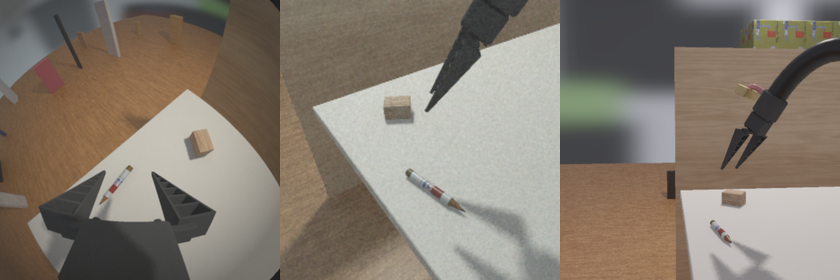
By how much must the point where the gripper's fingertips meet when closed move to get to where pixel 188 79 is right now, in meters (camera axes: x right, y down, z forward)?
(0.684, -0.850, 1.301)

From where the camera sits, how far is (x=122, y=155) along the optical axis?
350 millimetres

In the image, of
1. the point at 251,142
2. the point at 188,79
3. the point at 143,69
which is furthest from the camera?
the point at 143,69

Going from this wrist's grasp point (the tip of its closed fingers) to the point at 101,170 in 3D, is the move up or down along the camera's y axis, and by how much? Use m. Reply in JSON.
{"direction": "down", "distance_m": 0.037}

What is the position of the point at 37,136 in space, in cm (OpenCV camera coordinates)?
(-132.2, -4.3, 124.0)

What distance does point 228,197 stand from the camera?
279 mm

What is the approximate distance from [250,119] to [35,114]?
2.43m

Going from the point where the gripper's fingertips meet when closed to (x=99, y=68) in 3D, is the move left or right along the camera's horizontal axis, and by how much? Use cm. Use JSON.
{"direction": "left", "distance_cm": 59.8}

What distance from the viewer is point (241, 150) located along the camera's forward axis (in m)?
0.33

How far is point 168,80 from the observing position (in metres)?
1.48

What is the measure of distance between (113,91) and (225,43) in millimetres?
1300

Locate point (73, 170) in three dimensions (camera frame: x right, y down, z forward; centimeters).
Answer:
(-63.6, 29.3, 105.8)

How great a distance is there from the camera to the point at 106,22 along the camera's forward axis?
121.4 centimetres

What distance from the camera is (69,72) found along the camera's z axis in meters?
1.75

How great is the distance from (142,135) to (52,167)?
1.20 metres

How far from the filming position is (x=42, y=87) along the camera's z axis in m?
1.69

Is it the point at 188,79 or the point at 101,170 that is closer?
the point at 101,170

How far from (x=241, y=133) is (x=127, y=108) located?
3.592ft

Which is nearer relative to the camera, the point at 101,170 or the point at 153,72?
the point at 101,170

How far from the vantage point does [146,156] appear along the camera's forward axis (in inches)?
13.62

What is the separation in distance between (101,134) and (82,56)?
6.640 ft

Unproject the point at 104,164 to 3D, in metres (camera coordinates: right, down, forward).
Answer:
(-0.099, 0.071, 0.340)

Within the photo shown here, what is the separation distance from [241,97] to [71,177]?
1465 mm

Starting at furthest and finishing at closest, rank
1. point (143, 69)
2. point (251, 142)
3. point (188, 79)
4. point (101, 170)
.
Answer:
point (143, 69), point (188, 79), point (251, 142), point (101, 170)

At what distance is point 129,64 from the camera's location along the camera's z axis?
1.68 meters

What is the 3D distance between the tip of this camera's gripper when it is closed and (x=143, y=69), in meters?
1.77
